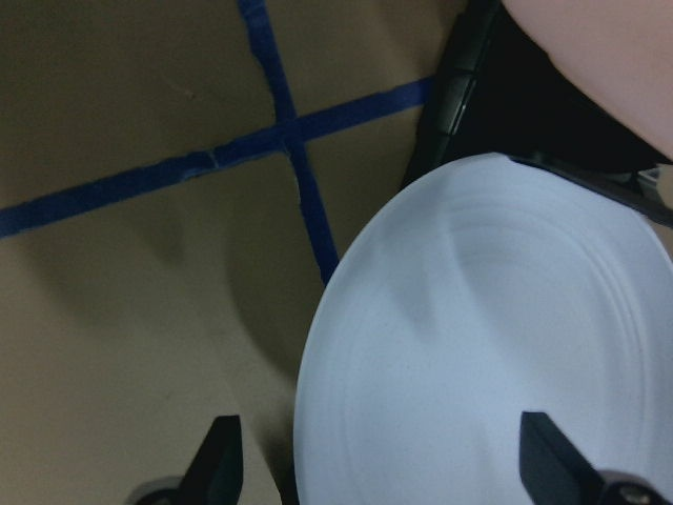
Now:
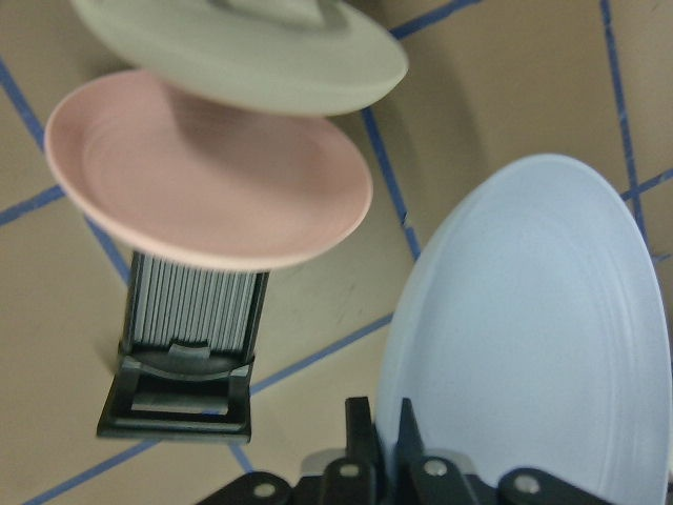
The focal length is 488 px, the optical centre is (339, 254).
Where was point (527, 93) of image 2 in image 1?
out of view
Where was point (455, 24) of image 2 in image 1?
out of view
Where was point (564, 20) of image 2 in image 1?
out of view
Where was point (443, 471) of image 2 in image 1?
on the gripper
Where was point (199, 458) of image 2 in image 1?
out of view
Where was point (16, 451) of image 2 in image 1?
out of view
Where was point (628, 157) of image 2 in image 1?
out of view
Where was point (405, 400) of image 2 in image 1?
on the gripper
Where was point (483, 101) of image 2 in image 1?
out of view
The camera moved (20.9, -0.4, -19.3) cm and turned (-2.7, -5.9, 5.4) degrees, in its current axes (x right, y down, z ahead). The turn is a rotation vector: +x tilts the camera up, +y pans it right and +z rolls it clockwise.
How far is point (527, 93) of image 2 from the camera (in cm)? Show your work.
Same point in image 1: out of view, so can't triangulate
Depth by eye ≈ 45.1 cm
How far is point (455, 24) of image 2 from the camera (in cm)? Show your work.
Same point in image 1: out of view, so can't triangulate
Depth by eye ≈ 41.7 cm
